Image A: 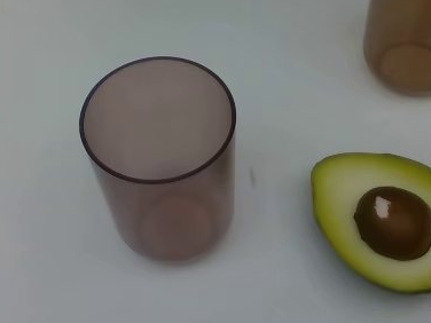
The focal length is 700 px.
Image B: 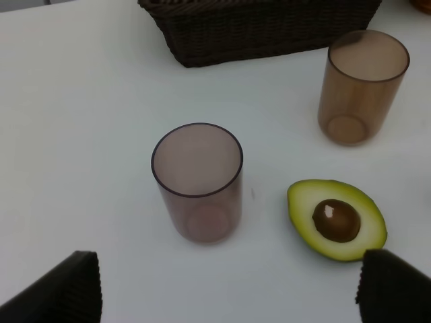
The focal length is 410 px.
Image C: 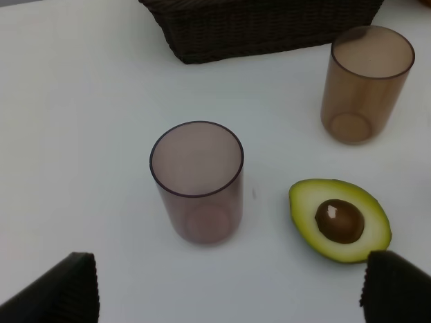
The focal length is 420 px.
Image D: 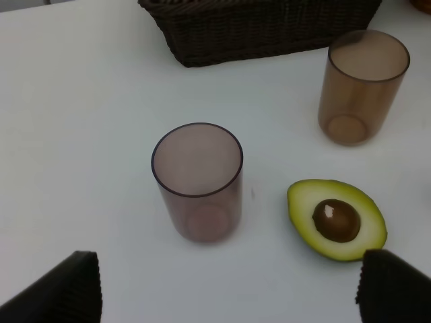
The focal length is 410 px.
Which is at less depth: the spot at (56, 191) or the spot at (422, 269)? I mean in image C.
spot at (422, 269)
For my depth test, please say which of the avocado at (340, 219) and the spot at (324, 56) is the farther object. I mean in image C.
spot at (324, 56)
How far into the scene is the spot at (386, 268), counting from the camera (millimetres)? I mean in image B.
102
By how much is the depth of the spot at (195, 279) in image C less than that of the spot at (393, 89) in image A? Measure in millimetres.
77
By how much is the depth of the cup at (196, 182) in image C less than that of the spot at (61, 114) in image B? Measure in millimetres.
92
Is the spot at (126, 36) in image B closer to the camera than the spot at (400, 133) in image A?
no
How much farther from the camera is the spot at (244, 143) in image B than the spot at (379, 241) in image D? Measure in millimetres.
111
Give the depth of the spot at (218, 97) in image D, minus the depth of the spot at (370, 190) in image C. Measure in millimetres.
83
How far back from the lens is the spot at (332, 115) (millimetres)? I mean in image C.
415
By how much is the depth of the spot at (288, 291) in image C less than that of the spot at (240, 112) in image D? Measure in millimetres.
118
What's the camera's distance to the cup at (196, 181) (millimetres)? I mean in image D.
395
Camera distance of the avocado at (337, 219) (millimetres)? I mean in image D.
340
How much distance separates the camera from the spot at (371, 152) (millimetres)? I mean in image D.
432
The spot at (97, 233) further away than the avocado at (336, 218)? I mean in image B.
yes
